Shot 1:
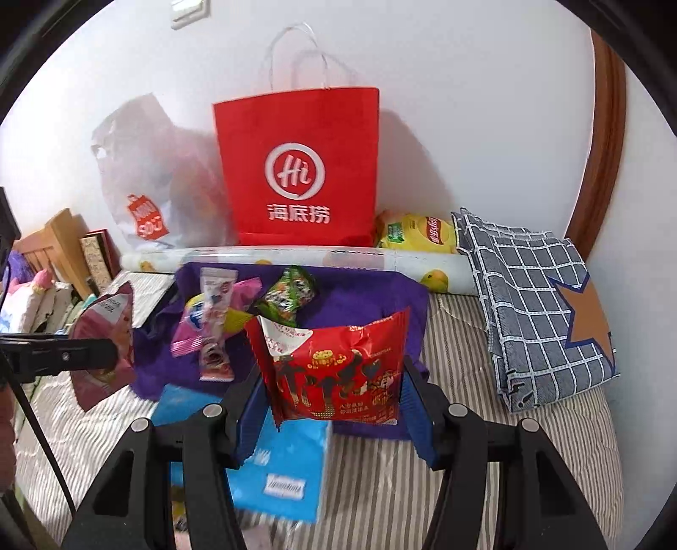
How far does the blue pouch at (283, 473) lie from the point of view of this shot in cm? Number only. 14.2
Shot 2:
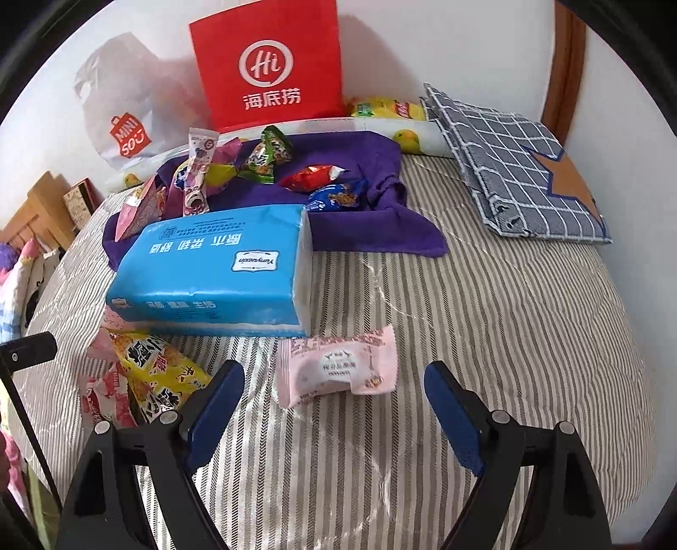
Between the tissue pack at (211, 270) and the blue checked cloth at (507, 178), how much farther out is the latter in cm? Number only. 10.3
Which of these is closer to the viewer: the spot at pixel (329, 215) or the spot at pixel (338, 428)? spot at pixel (338, 428)
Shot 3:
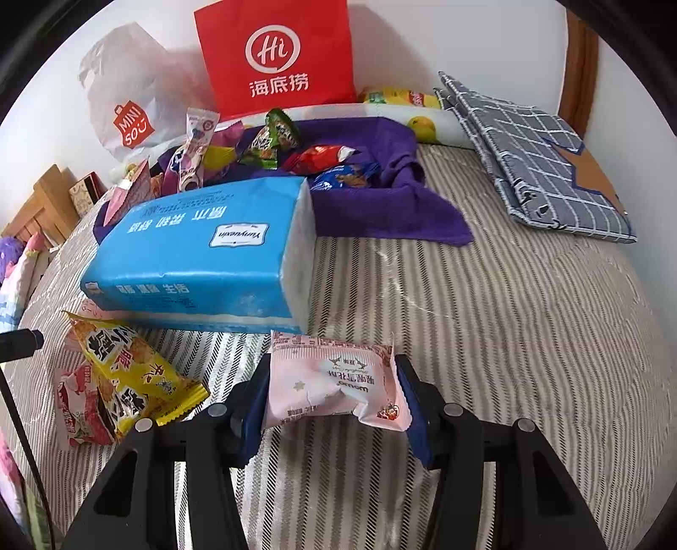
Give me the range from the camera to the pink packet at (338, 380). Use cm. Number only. 9.4
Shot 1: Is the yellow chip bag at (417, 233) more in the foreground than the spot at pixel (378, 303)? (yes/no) no
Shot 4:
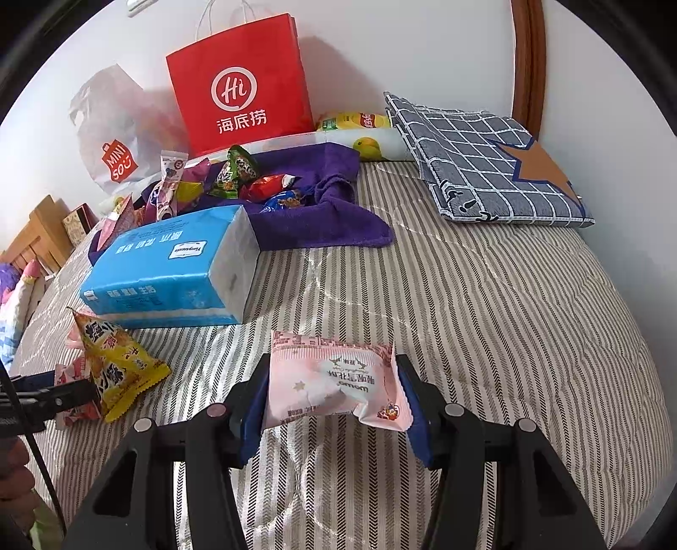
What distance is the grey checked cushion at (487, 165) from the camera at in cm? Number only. 26.8
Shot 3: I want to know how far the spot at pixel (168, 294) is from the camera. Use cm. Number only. 11.3
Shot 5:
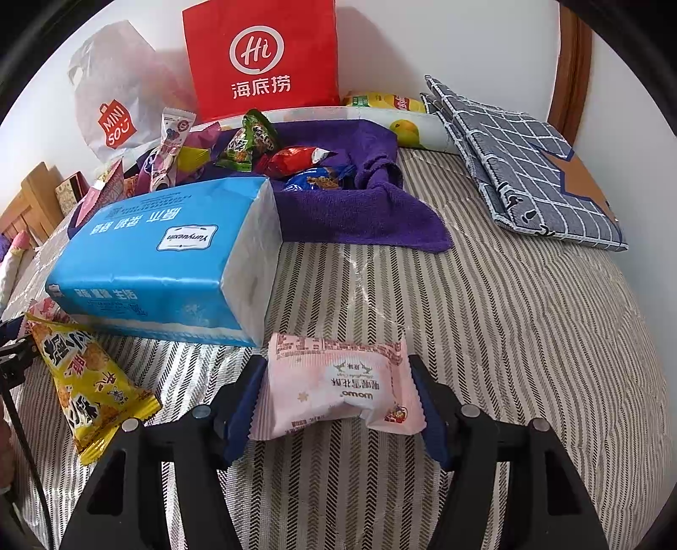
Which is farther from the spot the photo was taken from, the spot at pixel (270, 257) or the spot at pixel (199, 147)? spot at pixel (199, 147)
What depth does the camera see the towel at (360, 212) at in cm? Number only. 15.9
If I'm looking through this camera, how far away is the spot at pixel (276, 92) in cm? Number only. 28.9
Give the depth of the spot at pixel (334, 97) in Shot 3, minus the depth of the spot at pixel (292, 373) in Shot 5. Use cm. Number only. 20.9
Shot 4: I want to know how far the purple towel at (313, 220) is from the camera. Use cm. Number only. 21.1
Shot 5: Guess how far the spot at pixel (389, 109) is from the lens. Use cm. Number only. 28.7
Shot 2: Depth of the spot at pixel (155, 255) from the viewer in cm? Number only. 15.3
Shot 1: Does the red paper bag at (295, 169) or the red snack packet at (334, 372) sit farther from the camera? red paper bag
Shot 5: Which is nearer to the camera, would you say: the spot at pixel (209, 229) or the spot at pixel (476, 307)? spot at pixel (209, 229)
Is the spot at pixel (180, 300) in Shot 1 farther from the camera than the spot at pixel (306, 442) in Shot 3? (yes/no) yes
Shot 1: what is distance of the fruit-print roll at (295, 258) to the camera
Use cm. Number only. 35.8
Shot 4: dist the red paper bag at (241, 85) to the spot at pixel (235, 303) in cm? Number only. 37.4
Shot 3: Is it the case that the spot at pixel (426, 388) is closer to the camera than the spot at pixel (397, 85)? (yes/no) yes
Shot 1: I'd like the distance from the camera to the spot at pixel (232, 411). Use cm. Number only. 7.5
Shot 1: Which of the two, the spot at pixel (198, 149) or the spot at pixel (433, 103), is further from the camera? spot at pixel (198, 149)
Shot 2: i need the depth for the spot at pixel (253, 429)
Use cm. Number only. 14.1
